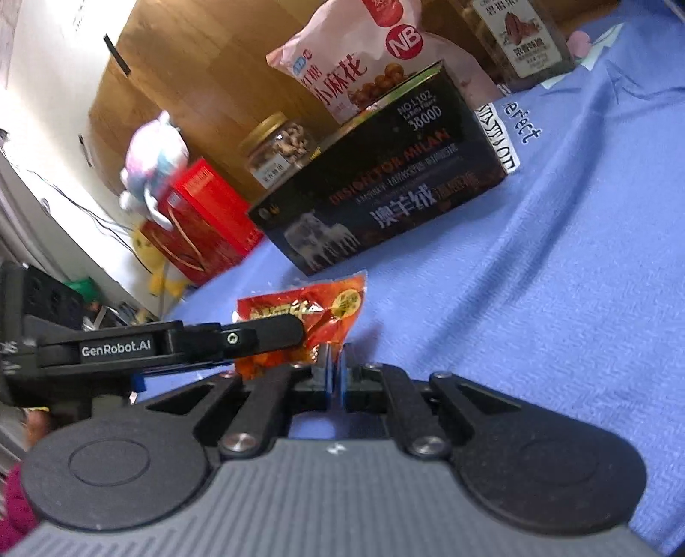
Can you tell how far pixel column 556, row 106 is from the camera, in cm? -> ~18.0cm.
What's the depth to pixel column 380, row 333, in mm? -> ~170mm.
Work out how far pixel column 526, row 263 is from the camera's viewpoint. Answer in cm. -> ~12.1cm.
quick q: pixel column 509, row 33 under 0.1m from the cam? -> No.
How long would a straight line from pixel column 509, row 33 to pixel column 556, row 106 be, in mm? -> ~111mm.
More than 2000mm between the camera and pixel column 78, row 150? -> No.
